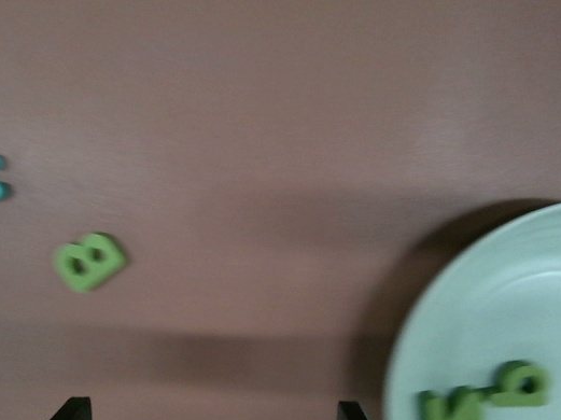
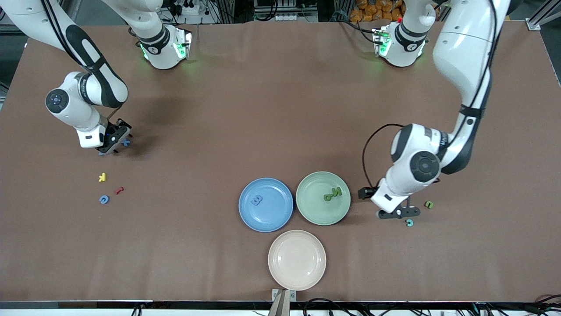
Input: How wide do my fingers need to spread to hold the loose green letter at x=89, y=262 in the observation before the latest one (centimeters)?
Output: 2.4 cm
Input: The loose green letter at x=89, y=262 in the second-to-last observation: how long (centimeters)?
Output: 3.4 cm
